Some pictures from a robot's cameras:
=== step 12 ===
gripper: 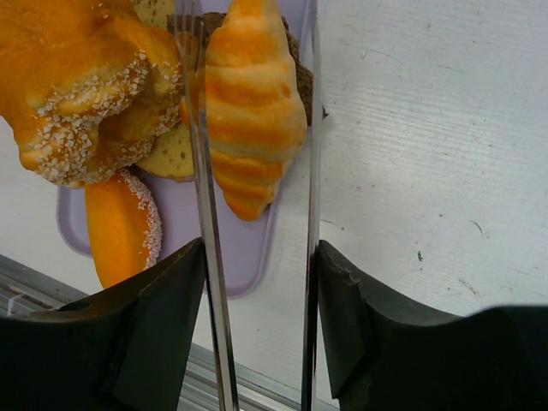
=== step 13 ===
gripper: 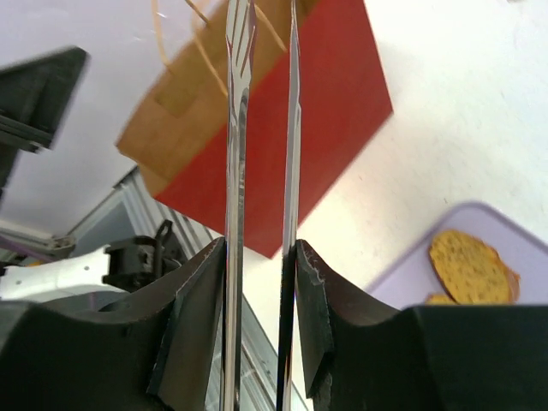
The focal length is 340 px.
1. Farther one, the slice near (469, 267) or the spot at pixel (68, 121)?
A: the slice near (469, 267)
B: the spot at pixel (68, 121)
B: the spot at pixel (68, 121)
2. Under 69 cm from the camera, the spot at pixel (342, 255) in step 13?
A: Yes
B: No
A: Yes
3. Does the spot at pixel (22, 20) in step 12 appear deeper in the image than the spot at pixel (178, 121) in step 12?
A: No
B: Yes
A: No
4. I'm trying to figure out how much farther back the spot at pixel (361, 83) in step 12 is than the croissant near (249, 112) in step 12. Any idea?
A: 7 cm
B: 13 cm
A: 7 cm
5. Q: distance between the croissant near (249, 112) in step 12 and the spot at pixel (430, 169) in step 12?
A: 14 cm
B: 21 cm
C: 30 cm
A: 14 cm
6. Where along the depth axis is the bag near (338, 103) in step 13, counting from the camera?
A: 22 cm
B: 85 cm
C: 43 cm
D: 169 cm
C: 43 cm
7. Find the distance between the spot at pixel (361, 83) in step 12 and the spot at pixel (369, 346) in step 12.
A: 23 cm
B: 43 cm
A: 23 cm
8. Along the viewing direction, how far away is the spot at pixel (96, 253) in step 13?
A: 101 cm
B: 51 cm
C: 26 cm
B: 51 cm
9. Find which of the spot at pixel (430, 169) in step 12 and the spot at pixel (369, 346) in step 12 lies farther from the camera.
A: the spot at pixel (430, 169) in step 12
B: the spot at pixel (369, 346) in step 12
A: the spot at pixel (430, 169) in step 12
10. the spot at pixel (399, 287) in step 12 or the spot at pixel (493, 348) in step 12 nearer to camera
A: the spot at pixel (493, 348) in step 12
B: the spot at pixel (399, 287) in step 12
A: the spot at pixel (493, 348) in step 12
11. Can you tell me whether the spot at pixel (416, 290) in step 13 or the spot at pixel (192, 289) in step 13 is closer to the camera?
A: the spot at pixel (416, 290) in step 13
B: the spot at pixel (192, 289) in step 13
B: the spot at pixel (192, 289) in step 13
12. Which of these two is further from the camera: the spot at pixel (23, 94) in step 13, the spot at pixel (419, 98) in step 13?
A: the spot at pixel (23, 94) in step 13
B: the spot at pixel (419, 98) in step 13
B: the spot at pixel (419, 98) in step 13
